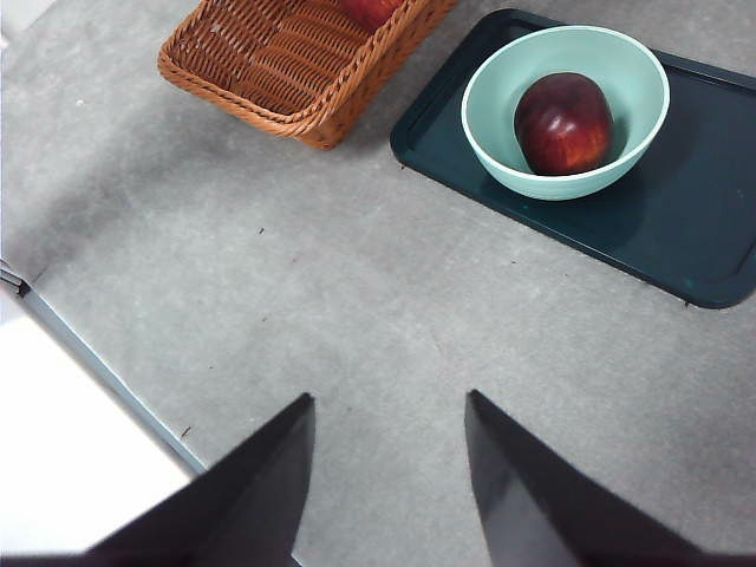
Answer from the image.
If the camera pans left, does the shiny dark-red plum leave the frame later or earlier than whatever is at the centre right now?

earlier

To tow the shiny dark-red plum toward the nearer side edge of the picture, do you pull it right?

yes

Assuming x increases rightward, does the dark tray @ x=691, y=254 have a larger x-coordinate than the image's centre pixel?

yes

